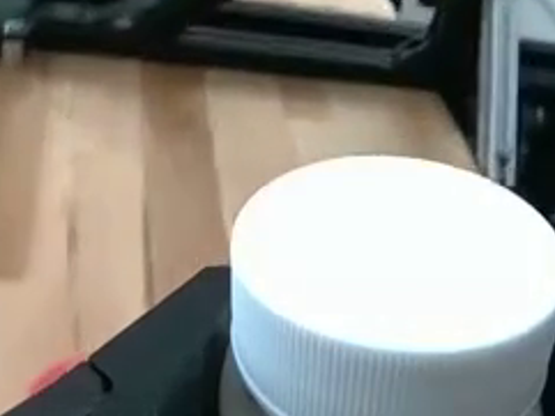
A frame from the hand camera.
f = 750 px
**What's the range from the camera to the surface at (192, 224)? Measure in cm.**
41.1 centimeters

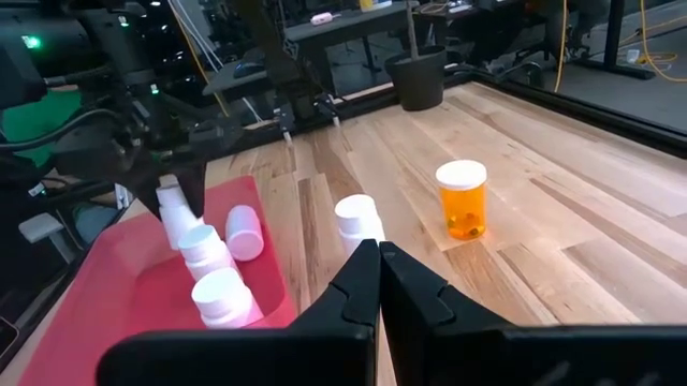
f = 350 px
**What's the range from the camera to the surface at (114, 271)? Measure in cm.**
39.1 centimeters

